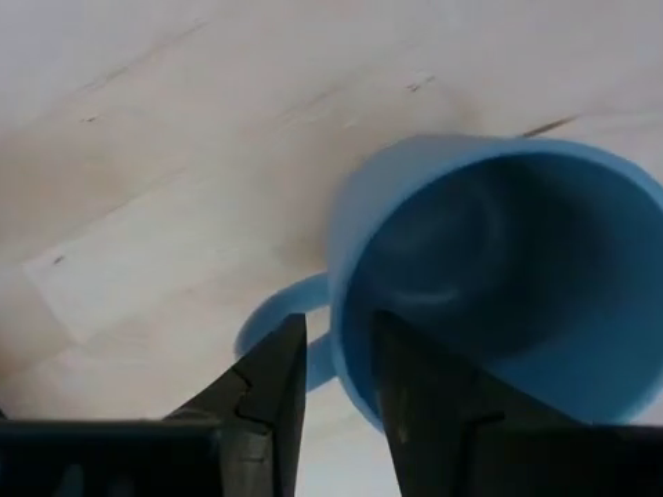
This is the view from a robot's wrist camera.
- side shift to align with the small grey-blue mug near x=520, y=269: Right 8.0 centimetres
- the small grey-blue mug near x=520, y=269 forward distance from tips along the approach axis: 6.4 centimetres
